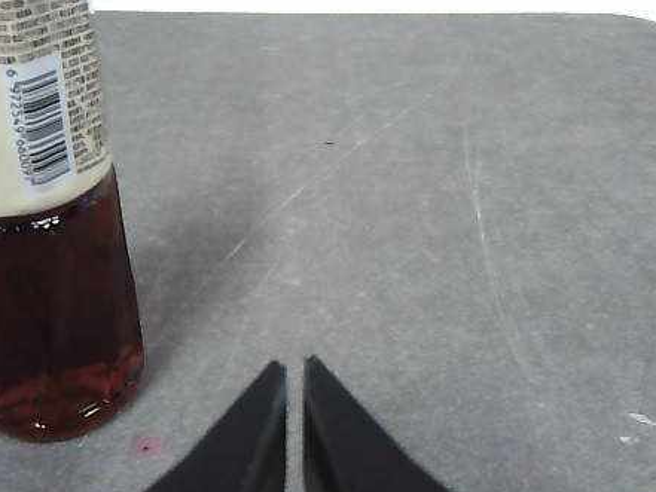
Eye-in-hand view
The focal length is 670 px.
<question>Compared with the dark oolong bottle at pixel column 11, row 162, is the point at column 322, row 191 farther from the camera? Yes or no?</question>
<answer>yes</answer>
